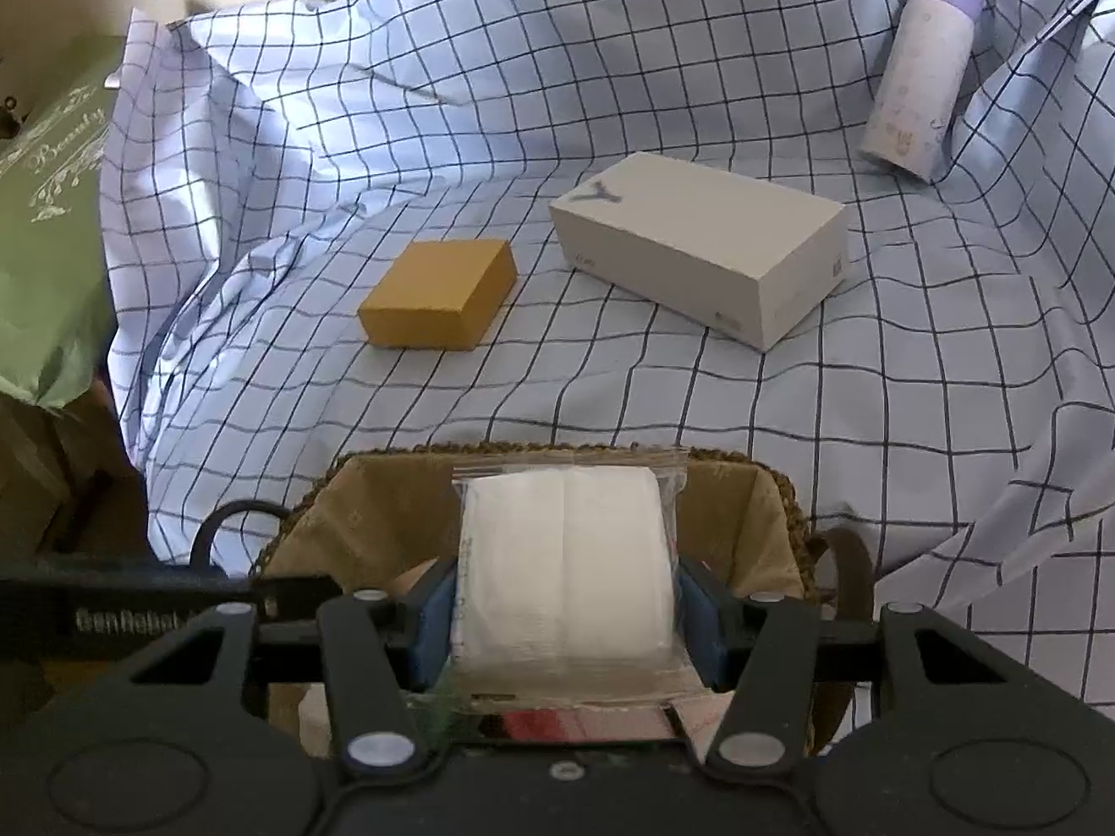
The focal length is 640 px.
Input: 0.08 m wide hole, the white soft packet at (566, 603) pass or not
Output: yes
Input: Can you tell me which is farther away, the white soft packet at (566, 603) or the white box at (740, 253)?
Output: white box
